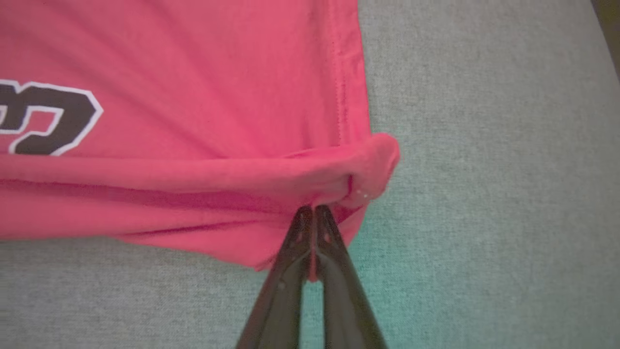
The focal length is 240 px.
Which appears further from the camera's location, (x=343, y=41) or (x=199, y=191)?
(x=343, y=41)

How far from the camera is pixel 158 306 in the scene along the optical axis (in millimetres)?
119

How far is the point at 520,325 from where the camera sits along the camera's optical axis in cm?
13.1

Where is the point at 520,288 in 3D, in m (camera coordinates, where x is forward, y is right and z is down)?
(0.133, 0.121, 0.054)

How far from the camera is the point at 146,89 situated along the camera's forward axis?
12.1 cm

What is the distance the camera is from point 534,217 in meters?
0.14

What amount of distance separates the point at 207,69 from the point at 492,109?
167 millimetres

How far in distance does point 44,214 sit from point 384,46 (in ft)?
0.65

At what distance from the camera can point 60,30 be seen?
4.70 inches

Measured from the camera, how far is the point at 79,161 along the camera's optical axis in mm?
105

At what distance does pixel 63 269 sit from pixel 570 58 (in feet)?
1.14

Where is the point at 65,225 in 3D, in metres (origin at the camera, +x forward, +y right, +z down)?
(0.108, -0.115, 0.014)

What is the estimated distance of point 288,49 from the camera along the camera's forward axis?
0.435 ft

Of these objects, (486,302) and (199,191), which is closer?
(199,191)

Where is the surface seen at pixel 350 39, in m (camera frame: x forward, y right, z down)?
(0.136, 0.023, -0.090)

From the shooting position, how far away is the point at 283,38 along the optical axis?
0.437 ft

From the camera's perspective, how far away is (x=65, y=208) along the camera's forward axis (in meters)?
0.11

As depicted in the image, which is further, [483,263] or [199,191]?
[483,263]

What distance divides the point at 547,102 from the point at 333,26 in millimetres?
147

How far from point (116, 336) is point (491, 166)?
22.5 cm

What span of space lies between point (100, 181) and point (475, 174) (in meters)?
0.20
